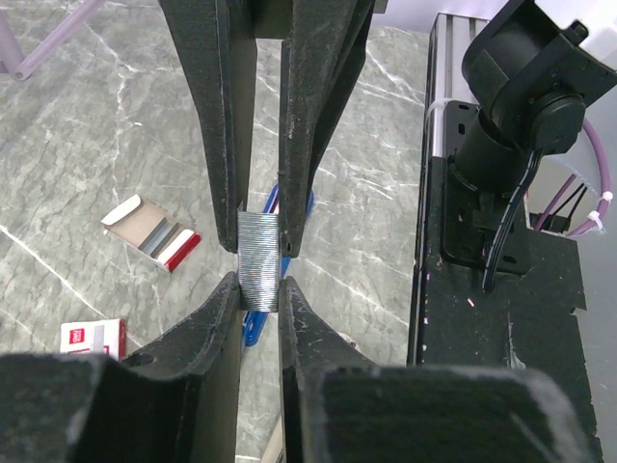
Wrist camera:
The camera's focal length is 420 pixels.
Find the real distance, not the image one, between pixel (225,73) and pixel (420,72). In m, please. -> 0.445 meters or so.
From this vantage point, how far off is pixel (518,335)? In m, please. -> Its depth is about 0.311 meters.
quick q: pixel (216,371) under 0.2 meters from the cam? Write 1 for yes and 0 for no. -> 1
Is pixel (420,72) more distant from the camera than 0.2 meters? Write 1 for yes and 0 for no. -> 1
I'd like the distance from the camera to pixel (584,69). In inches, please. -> 10.3 inches, roughly.
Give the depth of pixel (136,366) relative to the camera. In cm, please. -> Approximately 6.7 centimeters.
